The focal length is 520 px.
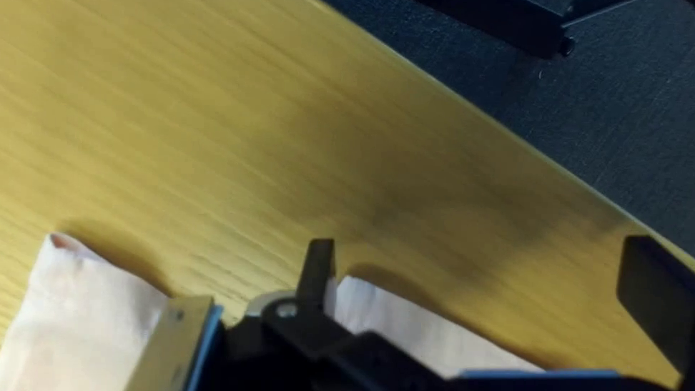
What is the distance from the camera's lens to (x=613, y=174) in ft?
2.978

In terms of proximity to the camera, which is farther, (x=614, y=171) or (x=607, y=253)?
(x=614, y=171)

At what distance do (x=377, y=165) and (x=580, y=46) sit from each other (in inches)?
32.25

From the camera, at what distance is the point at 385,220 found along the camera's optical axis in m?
0.184

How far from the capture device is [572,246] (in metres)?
0.187

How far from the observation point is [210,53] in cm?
17.3

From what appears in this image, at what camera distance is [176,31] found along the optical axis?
172 mm

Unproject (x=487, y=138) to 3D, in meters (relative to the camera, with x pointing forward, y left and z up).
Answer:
(0.178, -0.048, 0.020)

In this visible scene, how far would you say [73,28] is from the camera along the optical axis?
17.2 cm

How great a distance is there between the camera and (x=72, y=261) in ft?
0.575

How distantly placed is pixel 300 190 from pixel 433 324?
68mm

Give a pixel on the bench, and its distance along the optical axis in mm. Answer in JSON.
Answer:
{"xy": [143, 102], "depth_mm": 177}

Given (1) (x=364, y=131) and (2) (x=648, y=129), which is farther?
(2) (x=648, y=129)

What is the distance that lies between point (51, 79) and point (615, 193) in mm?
939

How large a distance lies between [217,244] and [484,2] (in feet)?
2.512

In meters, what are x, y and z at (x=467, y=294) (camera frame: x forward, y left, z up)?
(0.191, -0.045, -0.037)

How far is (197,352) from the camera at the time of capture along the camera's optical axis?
0.101 meters

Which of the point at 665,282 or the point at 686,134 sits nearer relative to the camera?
the point at 665,282
